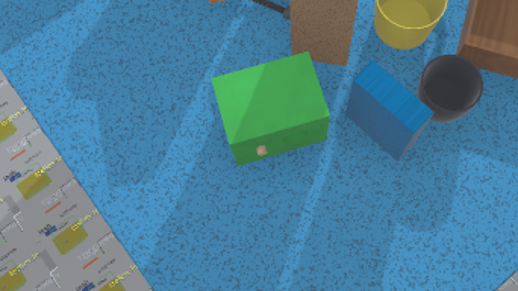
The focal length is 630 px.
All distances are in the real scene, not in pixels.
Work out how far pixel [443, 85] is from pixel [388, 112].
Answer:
136 mm
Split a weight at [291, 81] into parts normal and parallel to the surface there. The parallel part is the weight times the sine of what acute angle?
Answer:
0°
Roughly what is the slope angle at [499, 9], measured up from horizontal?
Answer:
0°
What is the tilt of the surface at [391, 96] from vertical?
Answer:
90°
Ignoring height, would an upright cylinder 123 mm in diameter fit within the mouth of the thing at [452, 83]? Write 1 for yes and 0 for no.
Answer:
0
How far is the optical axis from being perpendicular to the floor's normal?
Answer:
74°
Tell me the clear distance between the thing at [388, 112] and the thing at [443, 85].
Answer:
26 mm
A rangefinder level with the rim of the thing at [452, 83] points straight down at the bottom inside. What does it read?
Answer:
48 mm
